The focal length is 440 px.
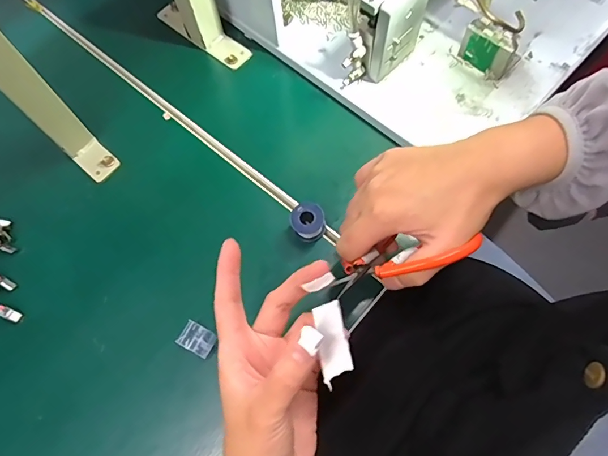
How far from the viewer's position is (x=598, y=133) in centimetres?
26.6

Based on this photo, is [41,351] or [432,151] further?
[41,351]

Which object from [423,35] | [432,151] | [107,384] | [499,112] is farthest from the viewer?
[423,35]

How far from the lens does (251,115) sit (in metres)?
0.509

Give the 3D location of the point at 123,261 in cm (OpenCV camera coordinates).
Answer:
(-16.6, 3.0, 40.0)

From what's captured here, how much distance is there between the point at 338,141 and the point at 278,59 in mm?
112

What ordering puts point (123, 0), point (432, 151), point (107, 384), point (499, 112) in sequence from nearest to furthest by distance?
1. point (432, 151)
2. point (107, 384)
3. point (499, 112)
4. point (123, 0)

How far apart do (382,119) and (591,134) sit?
7.58 inches

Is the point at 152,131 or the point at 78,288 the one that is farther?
the point at 152,131

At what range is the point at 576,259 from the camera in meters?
0.873

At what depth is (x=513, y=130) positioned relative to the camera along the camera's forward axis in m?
0.296

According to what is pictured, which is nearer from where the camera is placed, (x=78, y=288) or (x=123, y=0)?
(x=78, y=288)

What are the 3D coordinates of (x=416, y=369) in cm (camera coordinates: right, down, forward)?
(13.8, 17.4, 53.7)

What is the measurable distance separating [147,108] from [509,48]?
1.185 ft

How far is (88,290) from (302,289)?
0.739ft

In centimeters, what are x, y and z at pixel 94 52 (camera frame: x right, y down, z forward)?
(-23.4, -19.6, 48.8)

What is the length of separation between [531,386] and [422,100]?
0.887ft

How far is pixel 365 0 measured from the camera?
1.206ft

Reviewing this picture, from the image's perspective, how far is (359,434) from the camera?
0.514 metres

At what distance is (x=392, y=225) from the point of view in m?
0.286

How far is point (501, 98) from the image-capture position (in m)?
0.424

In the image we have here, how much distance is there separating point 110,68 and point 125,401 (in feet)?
1.143

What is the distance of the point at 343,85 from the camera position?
0.437 m
